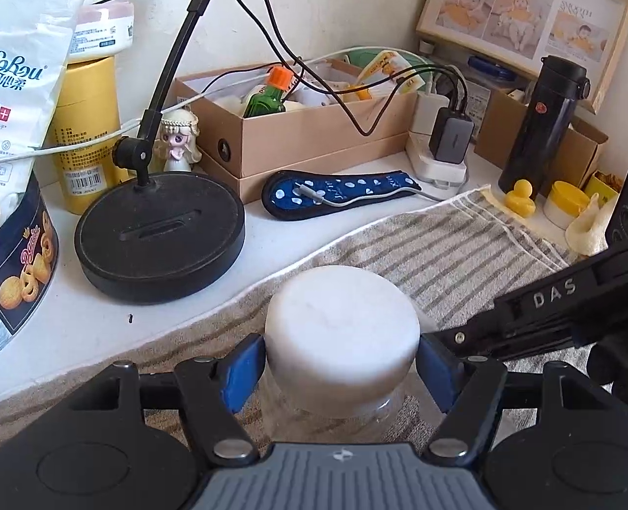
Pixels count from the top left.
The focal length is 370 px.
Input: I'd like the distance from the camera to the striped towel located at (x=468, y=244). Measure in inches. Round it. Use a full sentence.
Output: Seen from the camera, the striped towel located at (x=468, y=244) lies at a depth of 14 in.
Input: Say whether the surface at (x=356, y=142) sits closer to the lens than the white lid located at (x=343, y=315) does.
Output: No
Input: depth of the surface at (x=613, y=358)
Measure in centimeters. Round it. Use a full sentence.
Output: Measured from the camera, the surface at (x=613, y=358) is 14 cm away.
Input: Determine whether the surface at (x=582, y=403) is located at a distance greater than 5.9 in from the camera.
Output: No
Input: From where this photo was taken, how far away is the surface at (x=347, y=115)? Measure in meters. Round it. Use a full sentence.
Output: The surface at (x=347, y=115) sits 0.39 m from the camera.
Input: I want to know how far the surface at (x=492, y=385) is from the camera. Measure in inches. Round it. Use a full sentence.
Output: The estimated depth of the surface at (x=492, y=385) from the camera is 3 in.
